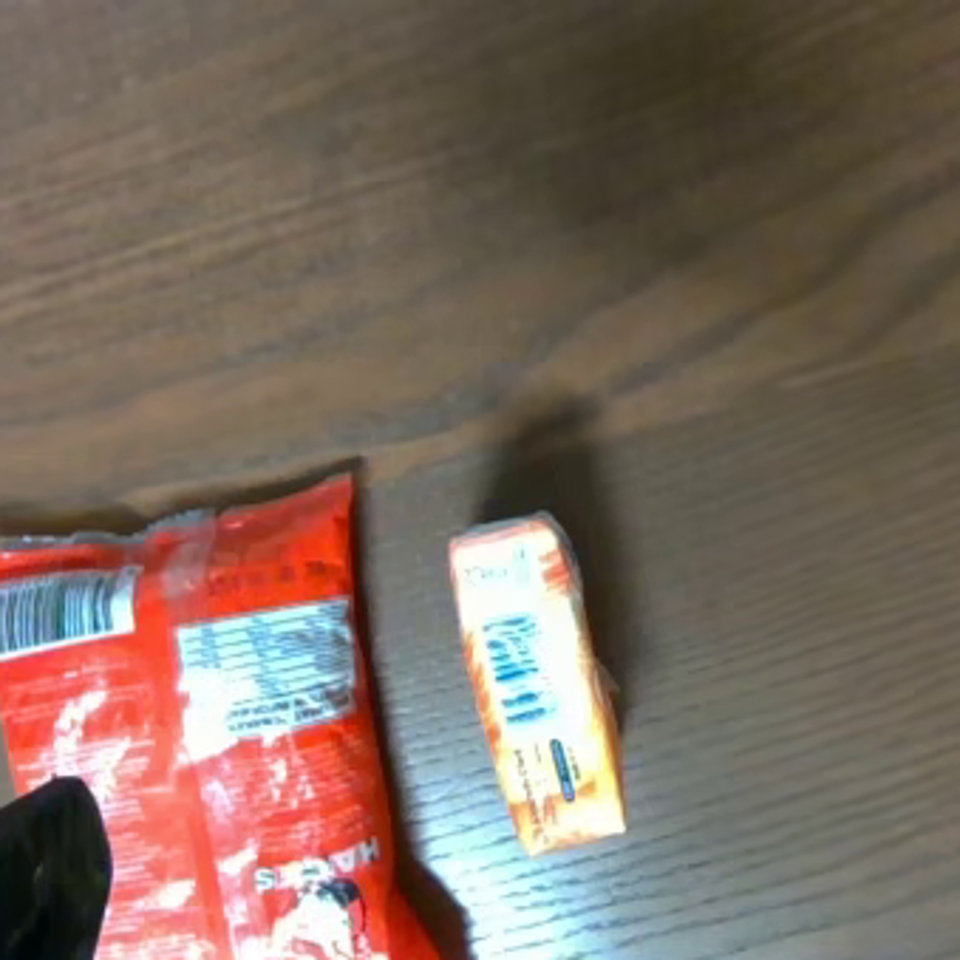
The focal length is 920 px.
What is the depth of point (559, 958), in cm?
26.1
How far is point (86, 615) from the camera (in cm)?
23.3
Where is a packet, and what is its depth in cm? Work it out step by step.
Position in the image: (530, 661)
Endpoints: (498, 525), (579, 841)
Size in the image = √((579 − 498)² + (841 − 525)²) = 326 px
Actual size ≈ 7.5 cm
Distance from the camera = focal length × actual size ÷ size in the image = 920 × 7.5 ÷ 326 = 21.2 cm
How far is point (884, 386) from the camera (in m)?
0.26
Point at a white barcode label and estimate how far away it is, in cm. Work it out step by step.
Position in the image: (58, 610)
Endpoints: (56, 576), (68, 643)
Size in the image = √((68 − 56)² + (643 − 576)²) = 68 px
Actual size ≈ 1.8 cm
Distance from the camera = focal length × actual size ÷ size in the image = 920 × 1.8 ÷ 68 = 24.4 cm
